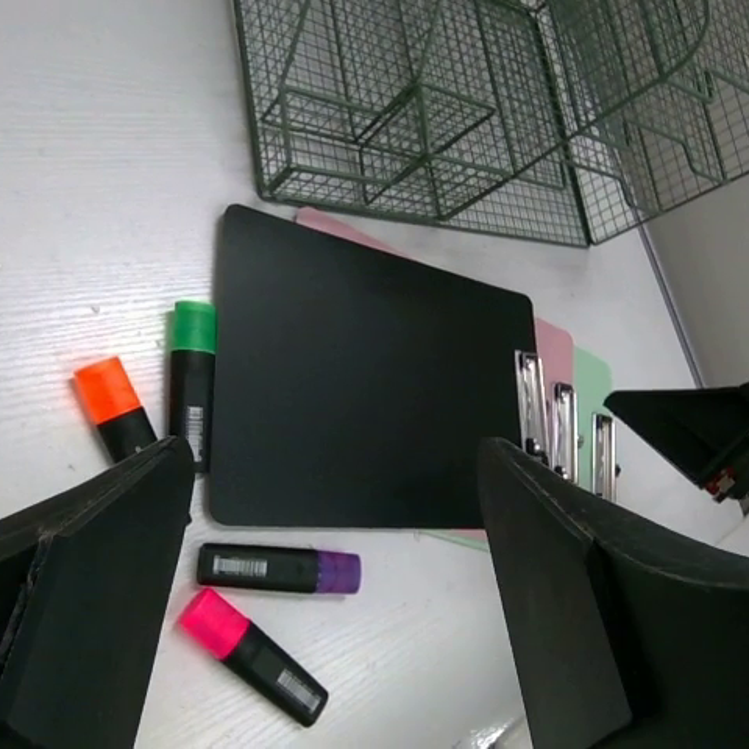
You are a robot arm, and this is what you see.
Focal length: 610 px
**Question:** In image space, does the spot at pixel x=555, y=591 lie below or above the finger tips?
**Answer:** Below

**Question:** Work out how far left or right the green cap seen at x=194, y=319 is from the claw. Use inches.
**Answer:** 3.6 to the left

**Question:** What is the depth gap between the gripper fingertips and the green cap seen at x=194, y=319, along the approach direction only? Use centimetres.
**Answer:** 18.1

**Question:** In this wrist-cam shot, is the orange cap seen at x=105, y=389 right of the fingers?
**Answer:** No

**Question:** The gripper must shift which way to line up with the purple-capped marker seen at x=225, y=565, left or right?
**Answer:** left

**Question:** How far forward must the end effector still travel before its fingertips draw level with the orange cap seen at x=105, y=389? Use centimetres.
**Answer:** 12.5

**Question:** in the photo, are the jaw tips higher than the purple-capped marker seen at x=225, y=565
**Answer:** Yes

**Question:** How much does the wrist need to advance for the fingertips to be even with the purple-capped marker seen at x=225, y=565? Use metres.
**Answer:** 0.056

